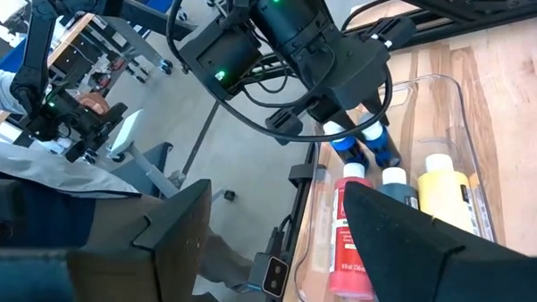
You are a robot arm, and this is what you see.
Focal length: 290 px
Q1. To push the white cap at (x=439, y=160) off the nearer of the photo's left and right edges, which side of it do I poke, right or left?
A1. left

Q2. Would pulling the white cap at (x=439, y=160) to the left bring it closer to the centre of the photo?
A2. yes

Q3. If the picture were mirrored top-to-bottom, would the bottle at (x=349, y=280) then sit nearer the top edge than the white cap at (x=439, y=160)?
A3. yes

Q4. Which direction, left or right, do you sweep the bottle at (x=349, y=280) to get it closer to the gripper, as the camera sees it?
A4. left

